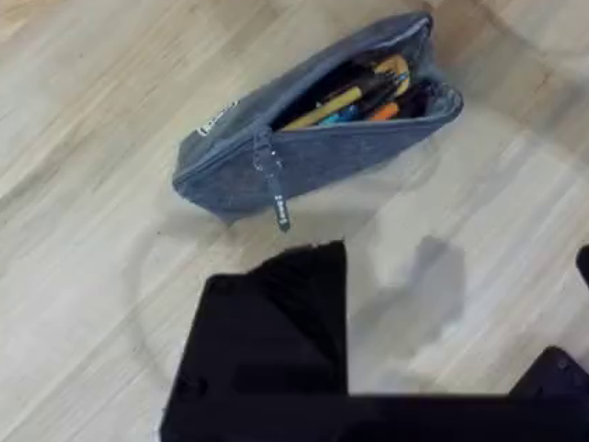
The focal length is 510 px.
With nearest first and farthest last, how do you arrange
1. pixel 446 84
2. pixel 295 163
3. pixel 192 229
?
pixel 295 163 → pixel 446 84 → pixel 192 229

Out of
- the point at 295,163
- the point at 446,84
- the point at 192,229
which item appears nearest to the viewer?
the point at 295,163

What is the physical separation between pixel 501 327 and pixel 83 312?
0.356 m

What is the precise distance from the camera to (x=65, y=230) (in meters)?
0.437

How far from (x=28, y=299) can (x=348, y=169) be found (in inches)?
10.93

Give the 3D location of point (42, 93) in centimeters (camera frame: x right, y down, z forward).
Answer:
(-20.4, -10.5, 44.2)

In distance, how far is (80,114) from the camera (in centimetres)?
44.2

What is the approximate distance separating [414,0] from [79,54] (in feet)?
0.964

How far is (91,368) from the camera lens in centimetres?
43.2

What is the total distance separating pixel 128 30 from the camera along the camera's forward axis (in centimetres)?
44.7

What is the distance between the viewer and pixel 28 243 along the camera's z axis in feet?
1.428

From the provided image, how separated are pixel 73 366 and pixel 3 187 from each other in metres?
0.155

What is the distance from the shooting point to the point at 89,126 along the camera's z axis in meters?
0.441

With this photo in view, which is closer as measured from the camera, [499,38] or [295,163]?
[295,163]

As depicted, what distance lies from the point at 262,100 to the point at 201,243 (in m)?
0.140

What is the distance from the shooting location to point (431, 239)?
0.446m

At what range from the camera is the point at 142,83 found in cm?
44.5

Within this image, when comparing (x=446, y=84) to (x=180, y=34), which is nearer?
(x=446, y=84)

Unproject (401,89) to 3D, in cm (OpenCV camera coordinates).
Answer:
(9.0, -11.0, 41.8)

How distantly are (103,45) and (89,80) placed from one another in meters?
0.032

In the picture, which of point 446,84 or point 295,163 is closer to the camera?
point 295,163

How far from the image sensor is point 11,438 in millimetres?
427

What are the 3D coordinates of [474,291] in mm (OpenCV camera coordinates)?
(162, 63, 444)
